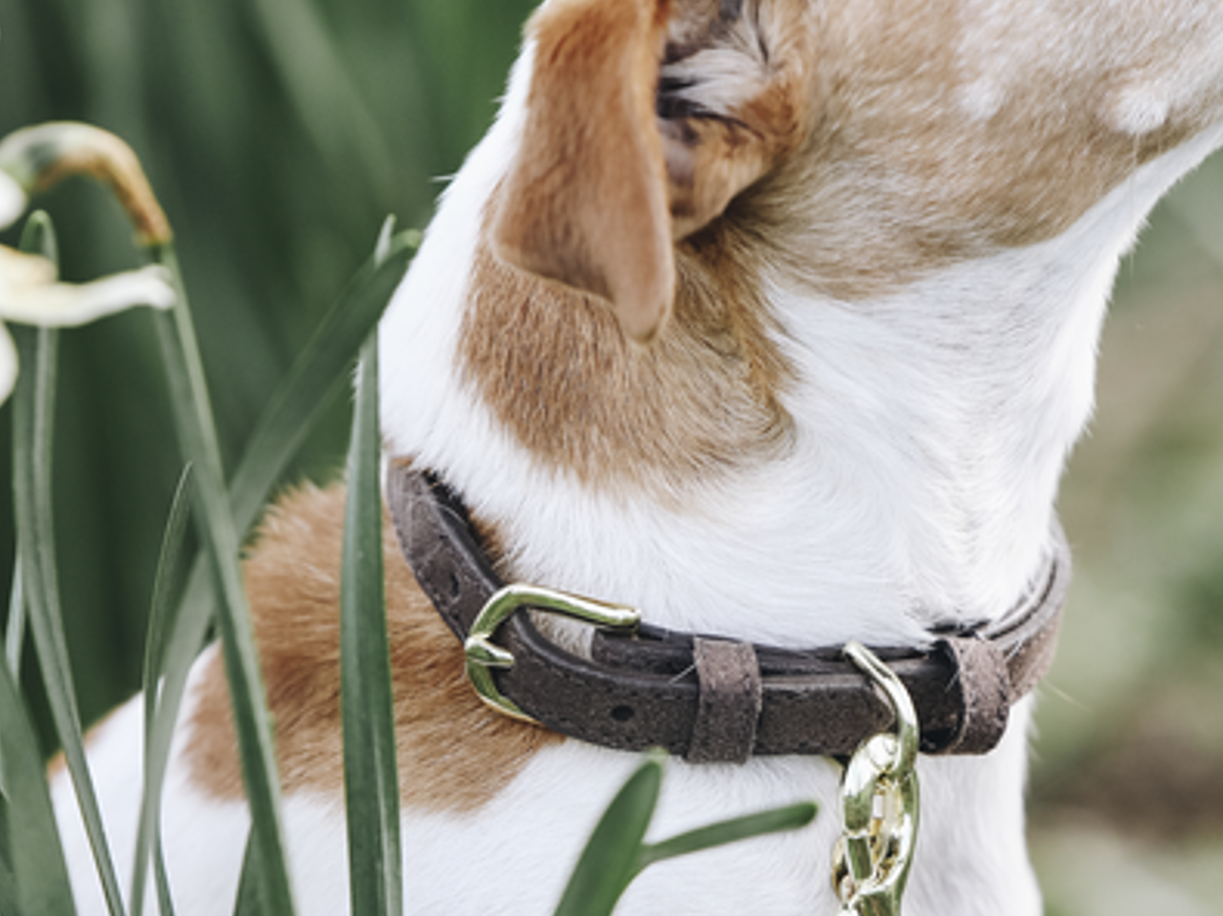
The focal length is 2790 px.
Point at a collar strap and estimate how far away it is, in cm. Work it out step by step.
Pixel: (707, 673)
Edge pixels: (428, 598), (1029, 691)
Apparent size = sqrt((1029 - 428)**2 + (691 - 598)**2) = 608 px
True size ~ 9.9 cm
Distance from the camera = focal length * true size / apparent size = 2790 * 9.9 / 608 = 45.4 cm
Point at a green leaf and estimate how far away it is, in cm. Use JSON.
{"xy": [369, 849], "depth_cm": 41.3}
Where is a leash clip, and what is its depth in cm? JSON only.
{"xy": [877, 908], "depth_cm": 45.2}
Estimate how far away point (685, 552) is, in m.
0.462
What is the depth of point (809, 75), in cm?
46.9
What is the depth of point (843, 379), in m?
0.471
